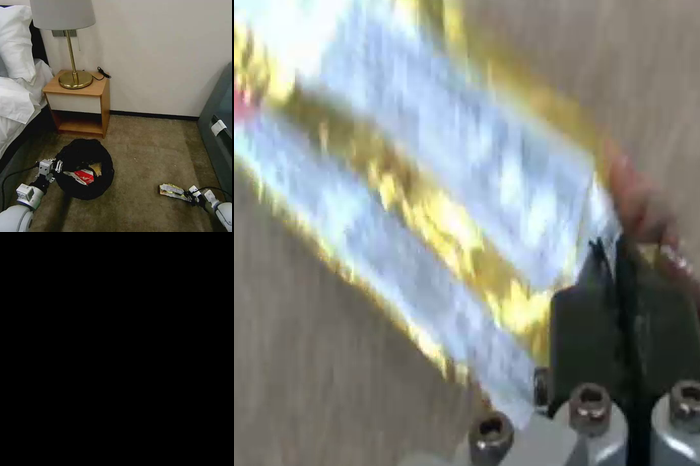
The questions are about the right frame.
**Question:** What's the camera depth reading for the wrapper @ 380,165? (Unit: mm)
**Answer:** 168

**Question:** Tell me the distance from the camera to pixel 357,342. (Unit: mm)
**Answer:** 163

**Question:** Pick the nearer of pixel 622,22 and pixel 316,383.
**Answer:** pixel 316,383

